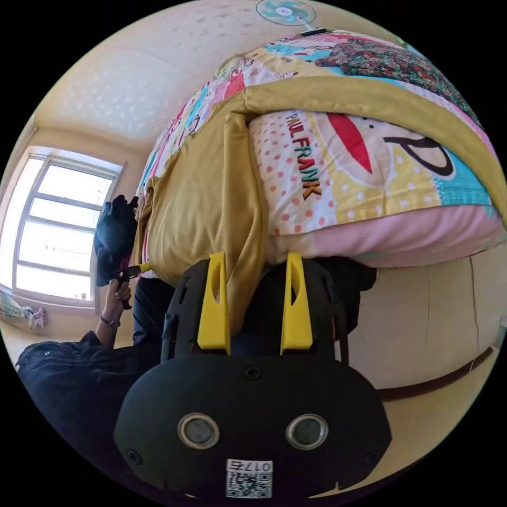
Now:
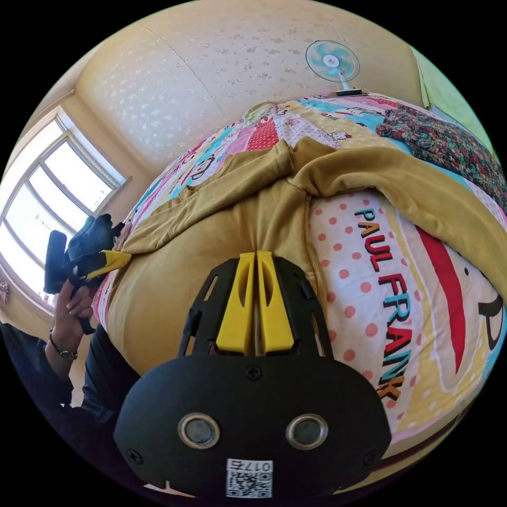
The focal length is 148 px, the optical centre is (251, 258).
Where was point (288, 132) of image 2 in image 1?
[252, 81]
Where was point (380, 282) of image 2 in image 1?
[292, 143]
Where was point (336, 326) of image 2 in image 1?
[269, 166]
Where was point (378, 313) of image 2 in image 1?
[290, 155]
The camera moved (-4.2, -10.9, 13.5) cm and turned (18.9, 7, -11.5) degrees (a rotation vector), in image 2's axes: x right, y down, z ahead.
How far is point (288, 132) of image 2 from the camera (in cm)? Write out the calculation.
In image 1: (252, 81)
Lens distortion: too large to triangulate
Depth by eye ≈ 35.4 cm
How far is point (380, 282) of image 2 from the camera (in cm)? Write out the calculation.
In image 1: (292, 143)
Lens distortion: too large to triangulate
Depth by eye ≈ 9.1 cm
